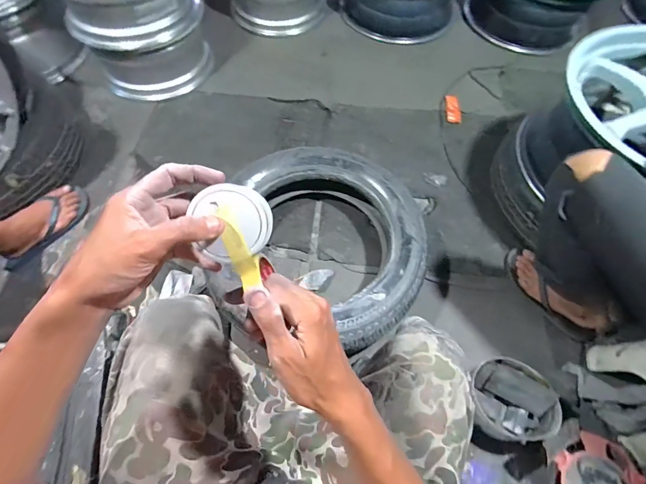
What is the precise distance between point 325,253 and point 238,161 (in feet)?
1.75

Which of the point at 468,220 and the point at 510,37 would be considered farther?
the point at 510,37

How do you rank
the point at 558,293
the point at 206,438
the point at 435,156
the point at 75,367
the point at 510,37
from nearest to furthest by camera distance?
1. the point at 75,367
2. the point at 206,438
3. the point at 558,293
4. the point at 435,156
5. the point at 510,37

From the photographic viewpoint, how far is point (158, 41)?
115.4cm

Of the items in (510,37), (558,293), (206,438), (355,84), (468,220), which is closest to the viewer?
(206,438)

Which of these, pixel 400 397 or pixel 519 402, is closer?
pixel 400 397

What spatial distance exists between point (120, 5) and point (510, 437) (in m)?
1.53

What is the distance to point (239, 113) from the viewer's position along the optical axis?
1.23m

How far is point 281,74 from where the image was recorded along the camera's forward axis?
1353 mm

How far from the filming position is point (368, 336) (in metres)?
0.73

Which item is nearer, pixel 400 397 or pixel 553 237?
pixel 400 397

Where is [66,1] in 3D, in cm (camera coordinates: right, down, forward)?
(-77.2, -72.6, 104.5)

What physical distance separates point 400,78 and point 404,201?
70.4 centimetres

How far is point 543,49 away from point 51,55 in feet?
6.27

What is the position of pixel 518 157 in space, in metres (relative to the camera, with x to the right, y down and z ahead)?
(0.527, -0.227, 0.934)

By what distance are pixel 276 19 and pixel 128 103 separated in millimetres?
694

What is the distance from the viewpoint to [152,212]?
0.31 meters

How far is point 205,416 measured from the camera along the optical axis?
0.42 metres

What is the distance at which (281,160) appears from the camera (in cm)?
92.8

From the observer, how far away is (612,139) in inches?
26.96

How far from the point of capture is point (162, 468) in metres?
0.38

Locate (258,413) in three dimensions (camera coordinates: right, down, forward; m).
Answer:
(-0.100, 0.267, 0.539)

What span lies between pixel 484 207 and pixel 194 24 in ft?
3.73
